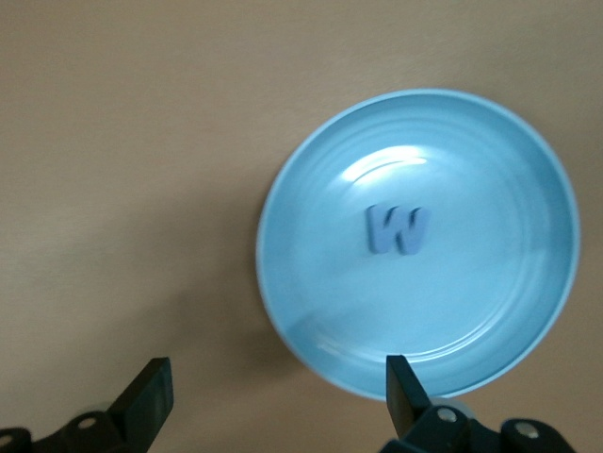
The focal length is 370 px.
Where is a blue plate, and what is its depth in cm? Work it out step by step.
Pixel: (419, 233)
Edges: (257, 250), (578, 236)
Size in pixels = √((578 - 257)² + (250 - 236)²) = 321 px
Physical size ≈ 19.6 cm
Distance = focal length × physical size / size in pixels = 370 × 19.6 / 321 = 22.6 cm
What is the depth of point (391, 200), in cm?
23.6
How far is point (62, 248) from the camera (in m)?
0.246
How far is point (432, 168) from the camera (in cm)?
23.3
